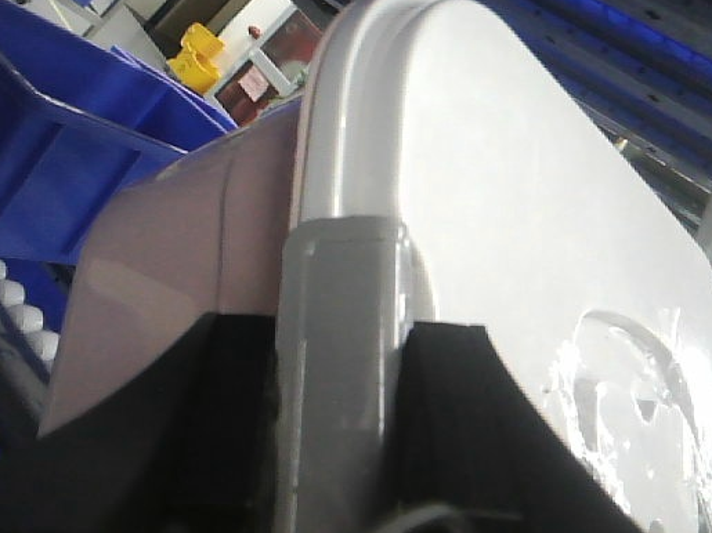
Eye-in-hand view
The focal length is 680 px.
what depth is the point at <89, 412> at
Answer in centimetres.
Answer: Around 8.7cm
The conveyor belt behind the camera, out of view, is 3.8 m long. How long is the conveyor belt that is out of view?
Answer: 3.8 m
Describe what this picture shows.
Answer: A close-up of a grey gripper finger in front of a large white object and some shiny clear plastic, with blue bins and a small yellow item in the background.
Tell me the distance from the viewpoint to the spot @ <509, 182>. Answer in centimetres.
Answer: Around 20.6cm
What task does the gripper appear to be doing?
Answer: It seems to be gripping or picking up an item wrapped in shiny clear plastic.
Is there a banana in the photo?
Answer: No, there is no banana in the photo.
